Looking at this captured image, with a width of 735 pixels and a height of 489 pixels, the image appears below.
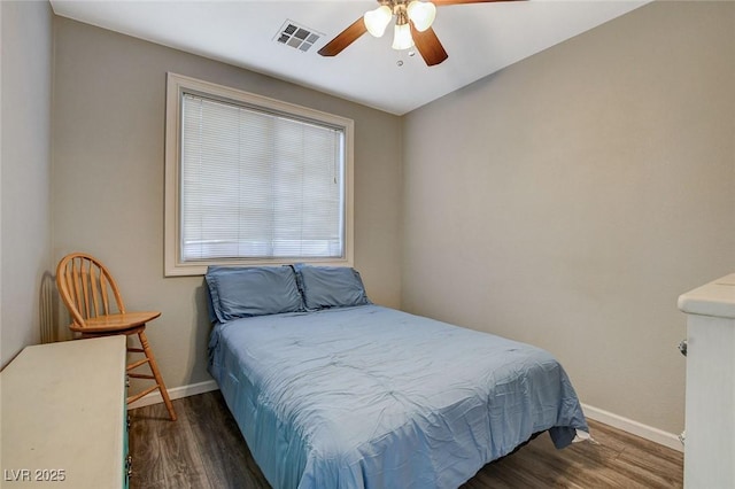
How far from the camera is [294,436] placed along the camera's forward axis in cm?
113

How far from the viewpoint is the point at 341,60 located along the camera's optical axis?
270cm

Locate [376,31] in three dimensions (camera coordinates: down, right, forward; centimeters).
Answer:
(-112, 5, 171)

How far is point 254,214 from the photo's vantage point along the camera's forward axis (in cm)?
295

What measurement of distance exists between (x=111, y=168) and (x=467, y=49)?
278 centimetres

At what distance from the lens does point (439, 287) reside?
11.2ft

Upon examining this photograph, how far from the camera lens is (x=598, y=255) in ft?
7.37

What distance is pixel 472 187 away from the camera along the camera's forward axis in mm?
3082

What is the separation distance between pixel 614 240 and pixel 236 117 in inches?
121

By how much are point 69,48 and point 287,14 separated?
1.48m

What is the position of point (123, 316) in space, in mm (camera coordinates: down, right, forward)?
(464, -1579, 2117)

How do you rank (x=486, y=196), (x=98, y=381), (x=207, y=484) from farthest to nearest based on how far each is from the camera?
1. (x=486, y=196)
2. (x=207, y=484)
3. (x=98, y=381)

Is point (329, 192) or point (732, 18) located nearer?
point (732, 18)

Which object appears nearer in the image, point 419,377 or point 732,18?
point 419,377

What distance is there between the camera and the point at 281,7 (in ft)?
6.90

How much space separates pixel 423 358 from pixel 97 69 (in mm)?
2880

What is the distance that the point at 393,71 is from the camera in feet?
9.47

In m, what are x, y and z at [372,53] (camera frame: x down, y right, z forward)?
(-1.52, 0.04, 2.60)

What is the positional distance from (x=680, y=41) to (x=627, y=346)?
1876mm

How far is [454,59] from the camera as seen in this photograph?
267 cm

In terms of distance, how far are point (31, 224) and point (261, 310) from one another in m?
1.40

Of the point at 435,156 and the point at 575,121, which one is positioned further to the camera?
the point at 435,156

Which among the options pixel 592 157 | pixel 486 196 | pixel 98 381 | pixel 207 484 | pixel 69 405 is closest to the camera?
pixel 69 405
